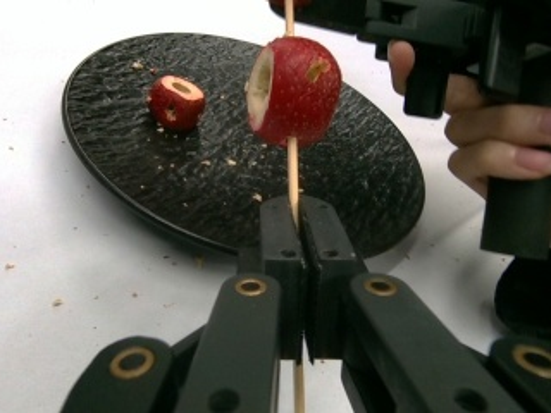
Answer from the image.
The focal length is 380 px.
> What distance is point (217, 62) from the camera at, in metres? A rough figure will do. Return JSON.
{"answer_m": 0.27}
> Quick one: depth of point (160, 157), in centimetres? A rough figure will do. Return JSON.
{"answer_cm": 18}
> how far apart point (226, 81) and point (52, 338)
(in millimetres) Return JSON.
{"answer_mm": 196}
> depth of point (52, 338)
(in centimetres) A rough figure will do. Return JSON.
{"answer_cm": 12}
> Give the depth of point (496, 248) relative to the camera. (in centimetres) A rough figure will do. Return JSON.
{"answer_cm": 16}
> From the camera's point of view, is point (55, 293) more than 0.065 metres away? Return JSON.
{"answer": true}
